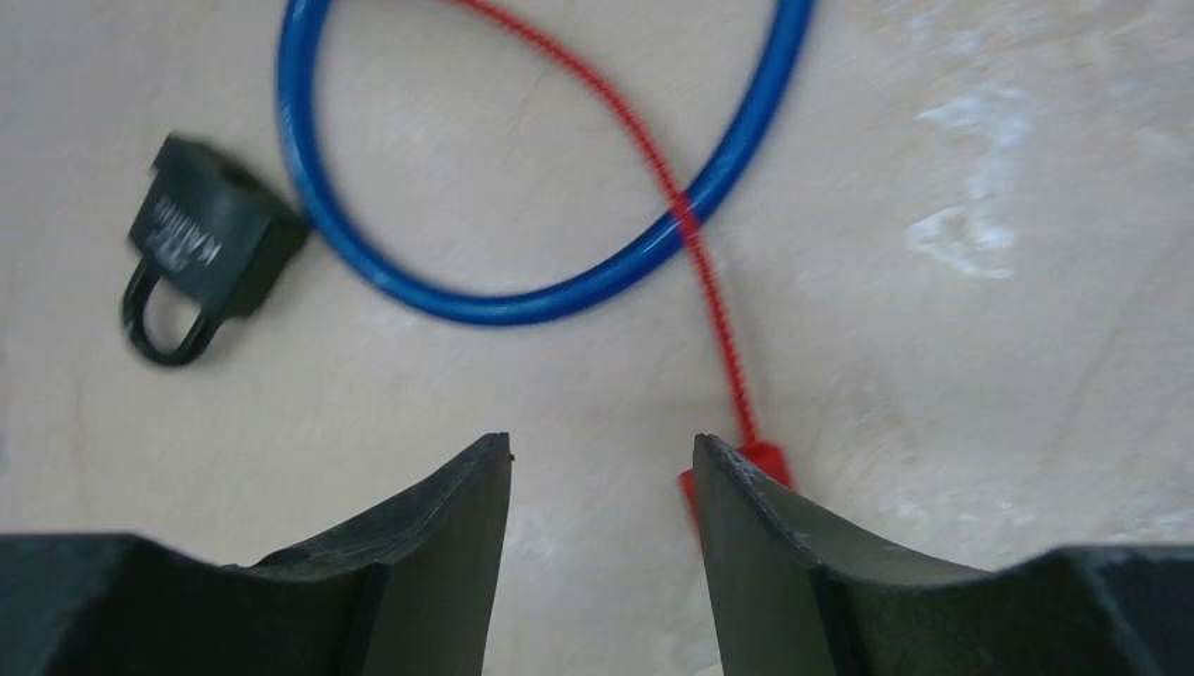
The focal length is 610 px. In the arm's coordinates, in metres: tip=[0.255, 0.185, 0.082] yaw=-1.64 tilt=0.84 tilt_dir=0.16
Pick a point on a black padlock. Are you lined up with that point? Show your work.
Black padlock: pixel (217, 235)
Going straight down, the gripper lands at: (650, 419)
Offset right in the image ≈ -0.152 m
Offset up in the image ≈ 0.065 m
Image right, in the arm's axes = (cos(yaw), sin(yaw)) = (cos(-1.64), sin(-1.64)) = (-0.069, -0.998)
Image up, in the arm's axes = (-sin(yaw), cos(yaw)) = (0.998, -0.069)
Move = offset right × image right + offset up × image up = -0.152 × (-0.069, -0.998) + 0.065 × (0.998, -0.069) = (0.075, 0.147) m
Target = tip + move = (0.255, 0.185) + (0.075, 0.147) = (0.330, 0.332) m
Distance to move = √(0.075² + 0.147²) = 0.165 m
Lined up (within 0.02 m)? 0.165 ≥ 0.02, so no
